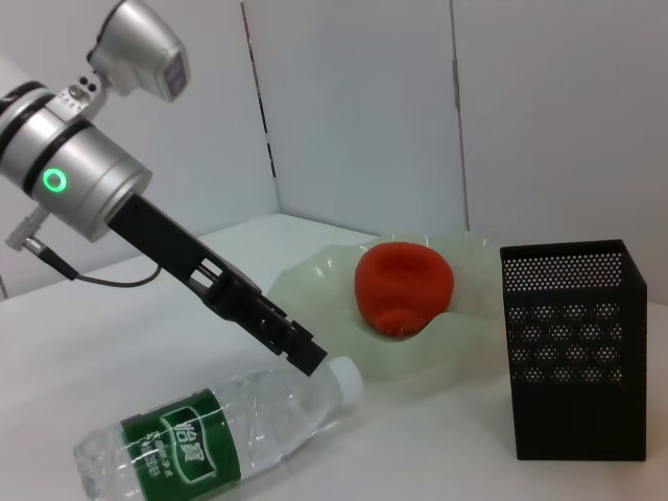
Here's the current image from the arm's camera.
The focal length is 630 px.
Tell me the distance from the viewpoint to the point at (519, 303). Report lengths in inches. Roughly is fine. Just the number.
13
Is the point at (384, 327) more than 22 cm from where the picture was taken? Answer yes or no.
yes
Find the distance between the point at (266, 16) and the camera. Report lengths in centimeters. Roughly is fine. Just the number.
86
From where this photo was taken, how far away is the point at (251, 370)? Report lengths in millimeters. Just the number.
523
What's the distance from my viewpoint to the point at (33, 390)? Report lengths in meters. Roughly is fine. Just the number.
0.55
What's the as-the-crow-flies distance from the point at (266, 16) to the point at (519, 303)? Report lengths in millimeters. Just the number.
655
